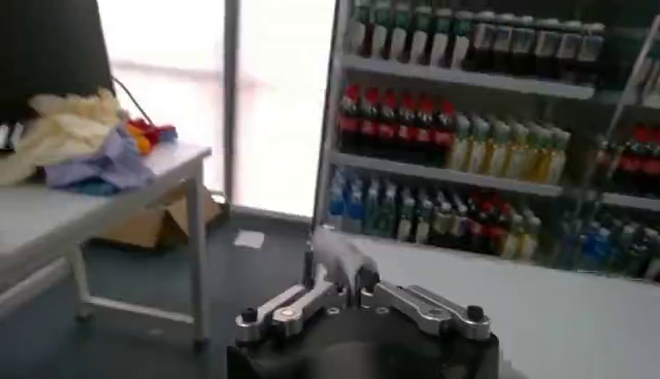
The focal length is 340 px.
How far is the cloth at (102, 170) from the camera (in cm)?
64.5
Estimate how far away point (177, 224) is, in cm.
174.0
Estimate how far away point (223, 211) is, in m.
2.157
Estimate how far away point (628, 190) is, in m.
1.265
